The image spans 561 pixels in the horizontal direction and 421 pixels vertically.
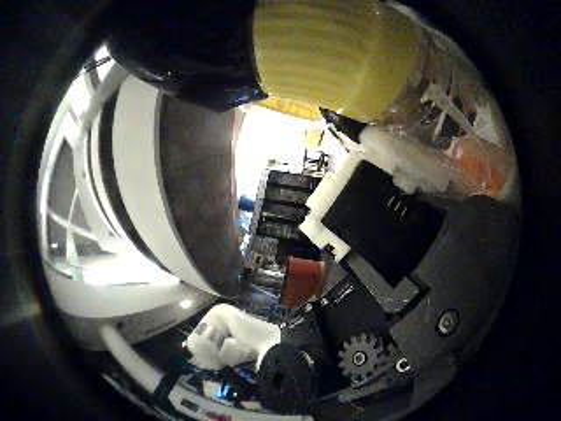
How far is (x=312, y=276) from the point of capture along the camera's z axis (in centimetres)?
255.7

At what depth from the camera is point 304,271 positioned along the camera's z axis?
8.525ft

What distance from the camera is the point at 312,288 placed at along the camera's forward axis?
2545mm
